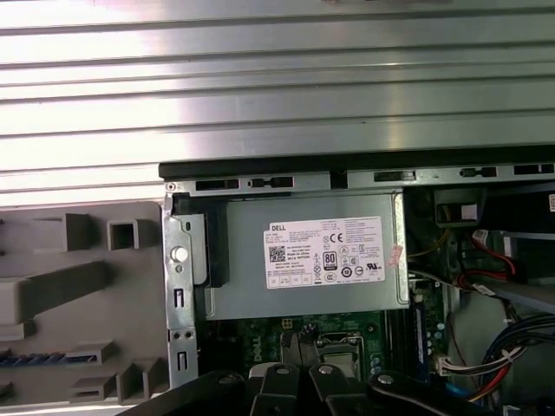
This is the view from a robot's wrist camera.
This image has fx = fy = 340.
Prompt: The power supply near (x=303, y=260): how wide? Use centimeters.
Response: roughly 7.6 cm

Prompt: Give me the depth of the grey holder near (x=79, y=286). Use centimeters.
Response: roughly 31.9 cm

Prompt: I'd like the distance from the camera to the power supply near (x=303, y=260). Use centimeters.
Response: roughly 22.3 cm

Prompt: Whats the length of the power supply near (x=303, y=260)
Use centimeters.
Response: roughly 11.4 cm

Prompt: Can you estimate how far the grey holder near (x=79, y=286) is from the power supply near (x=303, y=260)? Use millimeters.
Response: roughly 228 mm

